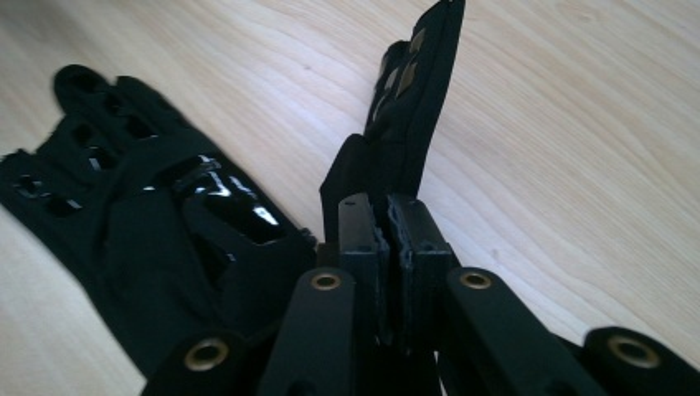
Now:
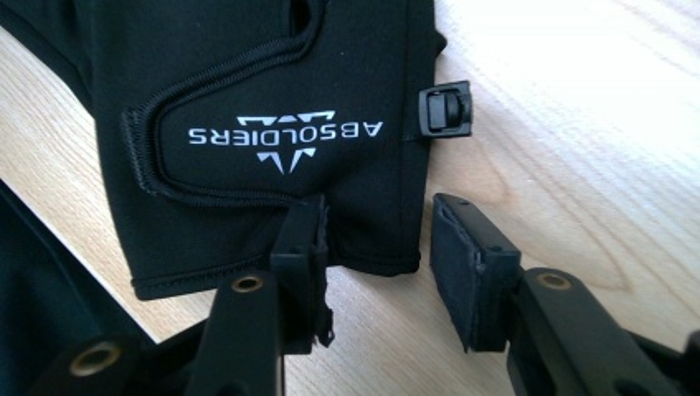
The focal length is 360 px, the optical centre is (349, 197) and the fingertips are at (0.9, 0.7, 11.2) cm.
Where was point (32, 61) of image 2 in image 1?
[37, 250]
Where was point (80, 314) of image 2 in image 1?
out of view
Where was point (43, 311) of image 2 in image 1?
out of view
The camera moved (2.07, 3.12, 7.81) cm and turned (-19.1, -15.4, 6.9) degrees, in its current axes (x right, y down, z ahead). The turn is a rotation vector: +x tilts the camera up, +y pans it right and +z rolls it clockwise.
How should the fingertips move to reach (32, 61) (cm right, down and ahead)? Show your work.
Match in image 1: (37, 250)
Lens distortion: small
With the camera's turn undone = (37, 250) rotated by (19.1, 15.4, -6.9) degrees = (179, 156)
Disparity in x = 179 - 32 = 147 px
Pixels from centre = 179 - 349 = -170 px
Depth = (focal length * move right - pixels from centre * move ahead) / disparity = (360 * 2.07 - (-170) * 7.81) / 147 = (745.2 - (-1327.7)) / 147 = 2072.9 / 147 = 14.1 cm
Right of the camera = (x - centre x) * depth / focal length = (32 - 349) * 14.1 / 360 = -12.4 cm
Down from the camera = (y - centre y) * depth / focal length = (61 - 197) * 14.1 / 360 = -5.3 cm
Offset = (right, down, depth) - fingertips = (-12.4, -5.3, 14.1) - (0.9, 0.7, 11.2) = (-13.3, -6.0, 2.9) cm
Between the fingers? no
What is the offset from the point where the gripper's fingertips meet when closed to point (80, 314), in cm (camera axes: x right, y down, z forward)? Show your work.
Match in image 1: out of view, so can't triangulate
Depth by eye: about 16.2 cm
Right of the camera: about -12.3 cm
Down from the camera: about 5.3 cm
Offset = (right, down, depth) - fingertips = (-12.3, 5.3, 16.2) - (0.9, 0.7, 11.2) = (-13.2, 4.6, 5.0) cm
Between the fingers? no
